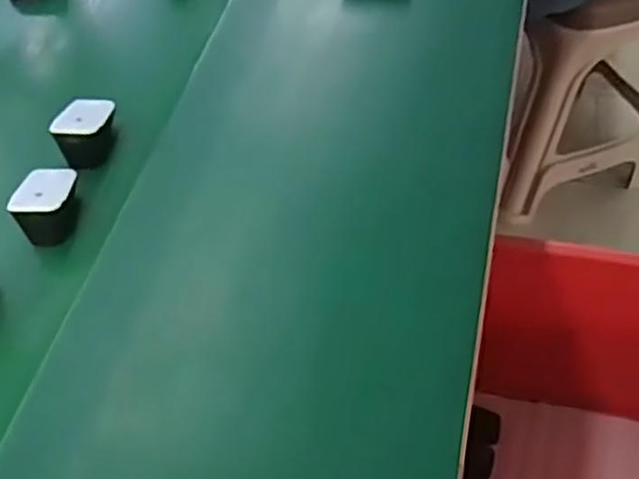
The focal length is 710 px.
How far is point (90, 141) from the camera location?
608 mm

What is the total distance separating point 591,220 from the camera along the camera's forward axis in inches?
65.87

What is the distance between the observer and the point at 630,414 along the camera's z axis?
0.911m

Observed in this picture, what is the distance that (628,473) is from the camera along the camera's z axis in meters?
0.910

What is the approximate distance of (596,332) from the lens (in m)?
0.857

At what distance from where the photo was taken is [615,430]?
94.2cm

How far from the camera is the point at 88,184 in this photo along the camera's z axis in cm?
61.3

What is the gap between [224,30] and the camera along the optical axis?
747 mm

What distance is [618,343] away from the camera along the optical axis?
84.8 centimetres

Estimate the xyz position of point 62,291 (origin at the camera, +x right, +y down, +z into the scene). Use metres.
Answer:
(-0.210, 0.043, 0.551)
